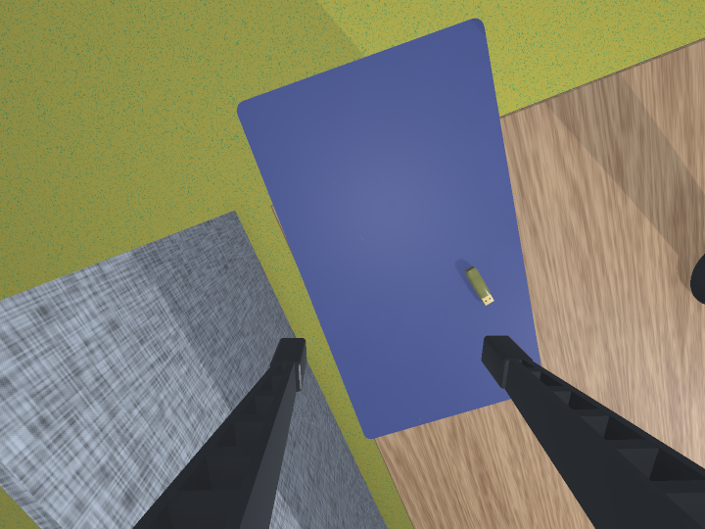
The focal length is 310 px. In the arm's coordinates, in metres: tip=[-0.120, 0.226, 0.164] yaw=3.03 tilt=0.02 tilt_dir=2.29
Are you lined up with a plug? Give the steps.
Plug: at (479, 285)
Going straight down, the gripper lands at: (358, 230)
Error right in the picture ~ 0.144 m
Error up in the picture ~ -0.066 m
Picture right, in the arm's axes = (cos(yaw), sin(yaw)) = (cos(3.03), sin(3.03)) = (-0.994, 0.111)
Picture up, in the arm's axes = (-sin(yaw), cos(yaw)) = (-0.111, -0.994)
Move = error right * picture right + error up * picture up = 0.144 * (-0.994, 0.111) + (-0.066) * (-0.111, -0.994) = (-0.136, 0.082) m
Target = tip + move = (-0.120, 0.226) + (-0.136, 0.082) = (-0.256, 0.308) m
Length of the move = sqrt((-0.136)**2 + 0.082**2) = 0.159 m
Lined up (within 0.02 m)? 0.159 >= 0.02, so no
